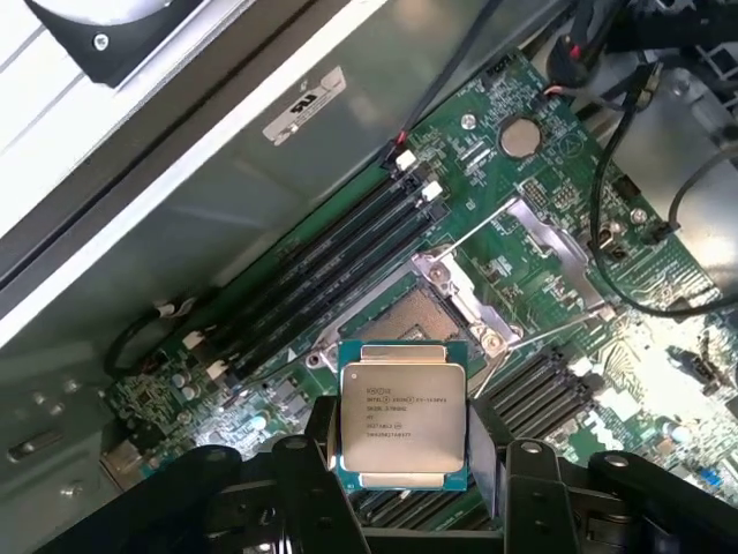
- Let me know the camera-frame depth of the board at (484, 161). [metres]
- Depth: 0.244 m.
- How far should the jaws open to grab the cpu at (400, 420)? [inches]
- Close to 1.5 in.
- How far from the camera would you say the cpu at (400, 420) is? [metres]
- Roughly 0.139 m from the viewpoint.
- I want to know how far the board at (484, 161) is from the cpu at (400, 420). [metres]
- approx 0.160 m
